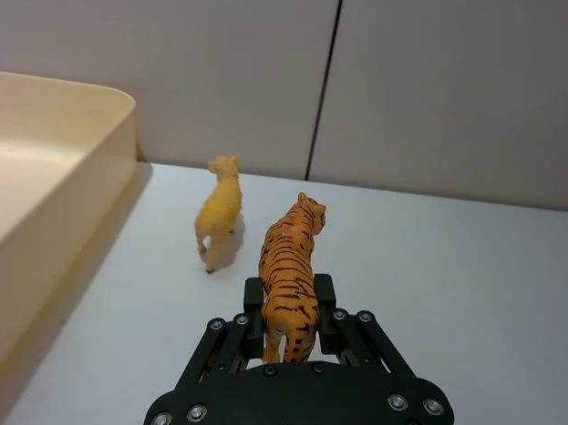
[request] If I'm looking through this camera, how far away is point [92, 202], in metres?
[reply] 0.274 m
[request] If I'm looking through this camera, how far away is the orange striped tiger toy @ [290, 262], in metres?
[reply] 0.168 m
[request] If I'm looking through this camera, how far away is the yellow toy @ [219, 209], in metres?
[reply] 0.270 m
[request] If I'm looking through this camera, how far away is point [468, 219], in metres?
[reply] 0.404 m
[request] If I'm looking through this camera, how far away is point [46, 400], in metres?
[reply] 0.195 m
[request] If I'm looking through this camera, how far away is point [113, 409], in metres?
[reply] 0.196 m
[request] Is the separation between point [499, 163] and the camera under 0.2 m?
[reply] no
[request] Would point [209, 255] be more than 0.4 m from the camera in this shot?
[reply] no
